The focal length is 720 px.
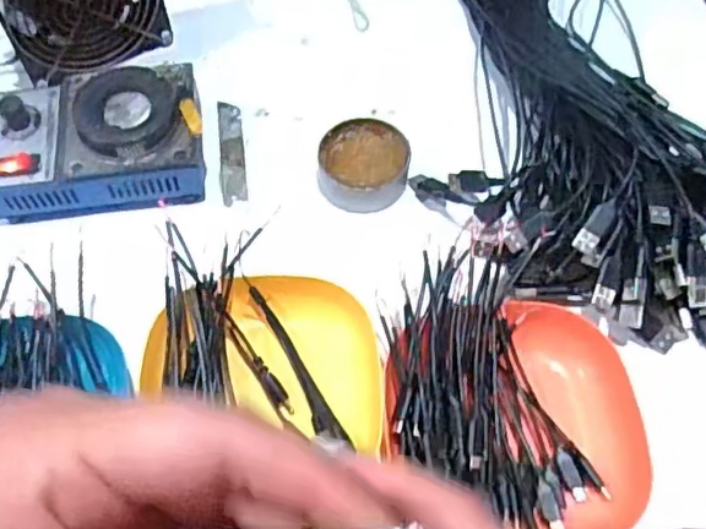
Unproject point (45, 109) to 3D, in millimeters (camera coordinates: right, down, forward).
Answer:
(-216, -109, 491)

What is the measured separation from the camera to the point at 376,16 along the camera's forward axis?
23.28 inches

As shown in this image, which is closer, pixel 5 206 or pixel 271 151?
pixel 5 206

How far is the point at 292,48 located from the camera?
580 millimetres

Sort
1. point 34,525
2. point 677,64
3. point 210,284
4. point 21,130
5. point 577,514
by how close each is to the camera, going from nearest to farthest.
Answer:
point 34,525, point 577,514, point 210,284, point 21,130, point 677,64

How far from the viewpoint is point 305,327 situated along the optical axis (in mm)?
443

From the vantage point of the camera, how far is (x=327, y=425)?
42.1 centimetres

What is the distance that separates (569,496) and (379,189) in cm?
22.4

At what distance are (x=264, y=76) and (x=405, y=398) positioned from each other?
11.55 inches

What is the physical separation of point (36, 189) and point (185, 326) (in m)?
0.15

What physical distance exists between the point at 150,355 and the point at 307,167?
18.3cm

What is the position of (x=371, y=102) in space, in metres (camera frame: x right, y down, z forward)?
(0.014, -0.124, 0.550)

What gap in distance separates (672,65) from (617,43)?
0.04m

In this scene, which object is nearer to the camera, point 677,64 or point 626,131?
point 626,131

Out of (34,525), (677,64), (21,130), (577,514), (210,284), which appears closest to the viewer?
(34,525)

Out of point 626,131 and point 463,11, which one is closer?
point 626,131

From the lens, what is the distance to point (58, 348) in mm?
422

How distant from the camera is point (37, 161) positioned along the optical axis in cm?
46.9

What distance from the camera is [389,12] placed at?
59.3 centimetres

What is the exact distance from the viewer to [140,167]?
0.47m

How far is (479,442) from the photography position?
1.333 ft

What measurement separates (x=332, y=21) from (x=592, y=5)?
209 mm

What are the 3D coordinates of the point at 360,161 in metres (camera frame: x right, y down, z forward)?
(0.005, -0.072, 0.501)
